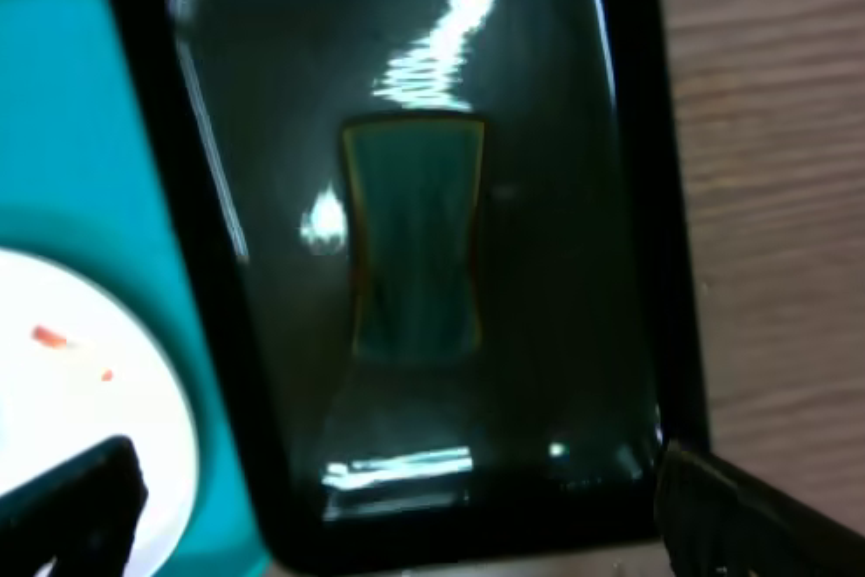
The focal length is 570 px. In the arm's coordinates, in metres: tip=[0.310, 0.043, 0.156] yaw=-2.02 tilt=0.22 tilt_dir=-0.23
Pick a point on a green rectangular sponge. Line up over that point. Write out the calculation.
Green rectangular sponge: at (411, 238)
Where the gripper would land: (416, 265)
Error right in the picture ≈ -0.002 m
Error up in the picture ≈ 0.011 m
Picture right, in the arm's axes = (cos(yaw), sin(yaw)) = (cos(-2.02), sin(-2.02)) = (-0.434, -0.901)
Picture up, in the arm's axes = (-sin(yaw), cos(yaw)) = (0.901, -0.434)
Move = error right × picture right + error up × picture up = -0.002 × (-0.434, -0.901) + 0.011 × (0.901, -0.434) = (0.011, -0.003) m
Goal = tip + move = (0.310, 0.043) + (0.011, -0.003) = (0.321, 0.040) m
Distance to move = √(0.011² + (-0.003)²) = 0.011 m
Lined up already (within 0.02 m)? 0.011 < 0.02, so yes
